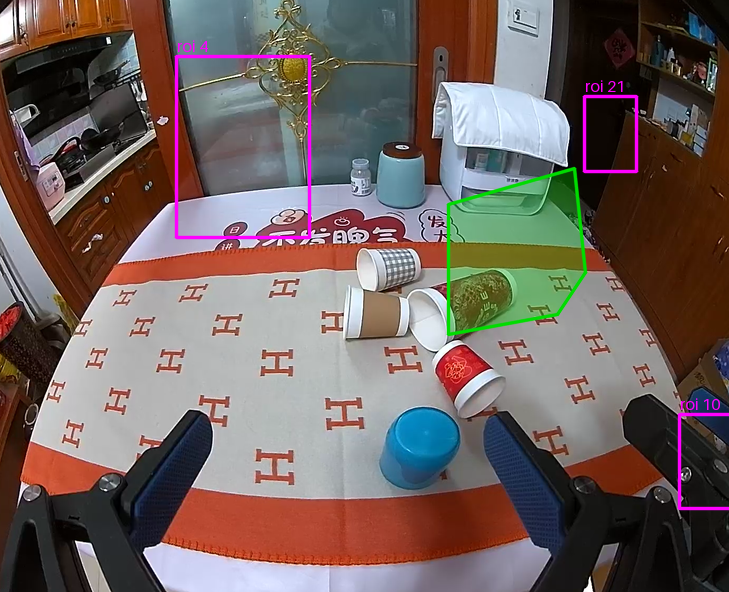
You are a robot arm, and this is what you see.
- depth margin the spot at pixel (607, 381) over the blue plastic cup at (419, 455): 16 cm
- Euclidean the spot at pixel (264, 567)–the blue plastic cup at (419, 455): 22 cm
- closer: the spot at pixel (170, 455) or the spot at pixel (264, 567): the spot at pixel (170, 455)
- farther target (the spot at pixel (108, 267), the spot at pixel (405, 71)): the spot at pixel (108, 267)
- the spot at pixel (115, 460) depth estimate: 31 cm
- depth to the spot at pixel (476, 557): 26 cm
